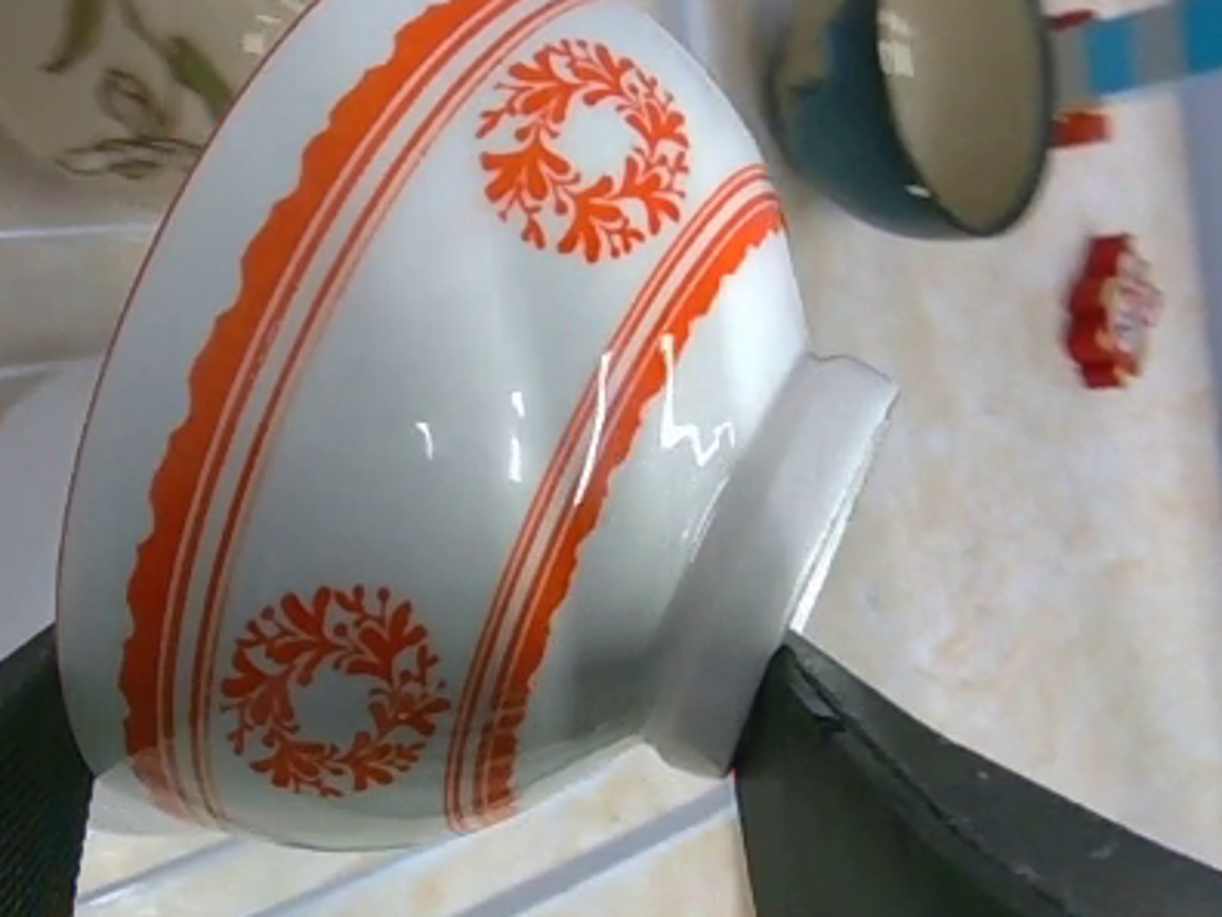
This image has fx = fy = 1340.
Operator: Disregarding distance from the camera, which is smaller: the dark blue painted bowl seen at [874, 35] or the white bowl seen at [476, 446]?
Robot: The white bowl
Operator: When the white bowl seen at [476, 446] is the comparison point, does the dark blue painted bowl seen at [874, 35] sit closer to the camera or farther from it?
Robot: Farther
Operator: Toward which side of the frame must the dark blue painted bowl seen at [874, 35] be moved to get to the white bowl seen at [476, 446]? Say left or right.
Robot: Left
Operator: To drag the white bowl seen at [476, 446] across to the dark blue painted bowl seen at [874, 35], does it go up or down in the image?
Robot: Up
